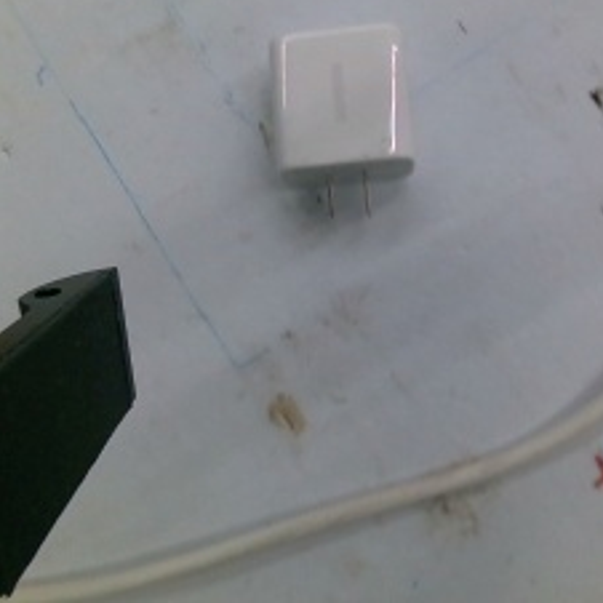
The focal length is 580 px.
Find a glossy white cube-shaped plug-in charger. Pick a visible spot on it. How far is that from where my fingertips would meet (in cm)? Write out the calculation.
Where the fingertips would meet: pixel (399, 321), depth: about 11.4 cm
Glossy white cube-shaped plug-in charger: pixel (342, 129), depth: about 19.5 cm
Forward = object depth - fingertip depth = 19.5 - 11.4 = 8.1 cm
Right of the fingertips: about -1.2 cm
Down from the fingertips: about -5.9 cm
Total distance = sqrt(forward^2 + right^2 + down^2) = sqrt(8.1^2 + (-1.2)^2 + (-5.9)^2) = 10.1 cm
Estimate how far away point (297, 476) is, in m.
0.208
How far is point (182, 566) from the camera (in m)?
0.206
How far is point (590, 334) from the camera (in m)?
0.207
